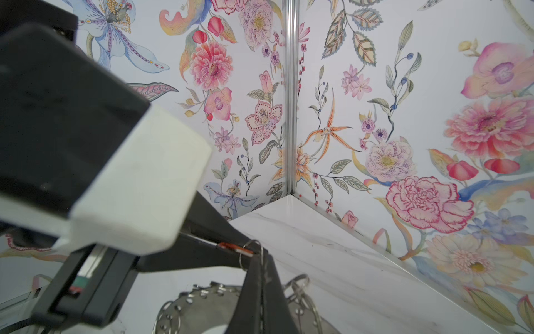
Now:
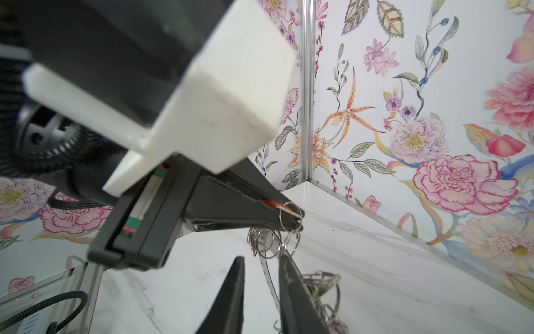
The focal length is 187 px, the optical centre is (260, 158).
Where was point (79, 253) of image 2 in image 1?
[47, 272]
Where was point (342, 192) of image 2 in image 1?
[323, 206]
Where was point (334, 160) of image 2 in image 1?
[315, 175]
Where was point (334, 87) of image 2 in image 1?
[315, 106]
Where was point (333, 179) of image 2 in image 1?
[314, 193]
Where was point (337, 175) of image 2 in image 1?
[318, 189]
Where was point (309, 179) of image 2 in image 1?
[293, 192]
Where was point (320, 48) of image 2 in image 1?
[303, 68]
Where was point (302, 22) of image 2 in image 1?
[286, 43]
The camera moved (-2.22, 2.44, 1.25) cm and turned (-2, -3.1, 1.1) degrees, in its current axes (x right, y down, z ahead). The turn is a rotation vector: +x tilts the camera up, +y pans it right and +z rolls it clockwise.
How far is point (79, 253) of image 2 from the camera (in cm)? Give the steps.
Same point in image 1: (47, 272)
Lens distortion: small, but non-square pixels can throw off triangulation
Depth by eye ≈ 50.0 cm
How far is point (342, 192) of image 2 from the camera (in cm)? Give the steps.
Same point in image 1: (323, 206)
Lens distortion: small
Without the rotation = (323, 206) rotated by (2, 3.1, -1.1) degrees = (335, 199)
Parallax in x = 335 - 342 = -7 px, too small to triangulate
Depth by eye ≈ 70.3 cm
